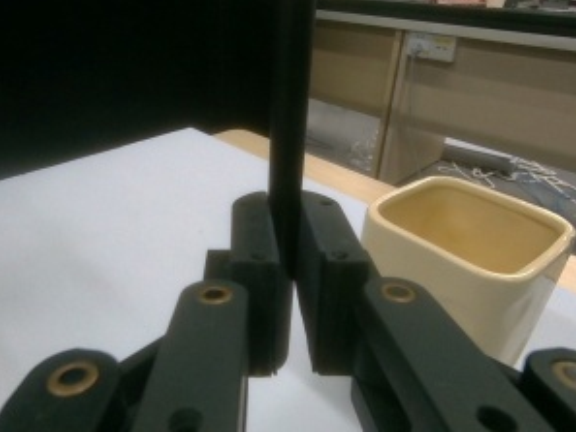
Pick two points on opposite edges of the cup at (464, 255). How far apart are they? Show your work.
Physical span ~ 9.2 cm
Edge pixels: (369, 208), (547, 297)
Apparent span = sqrt((547 - 369)**2 + (297 - 208)**2) = 199 px
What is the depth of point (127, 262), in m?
0.358
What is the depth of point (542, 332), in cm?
29.1
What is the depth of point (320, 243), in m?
0.082
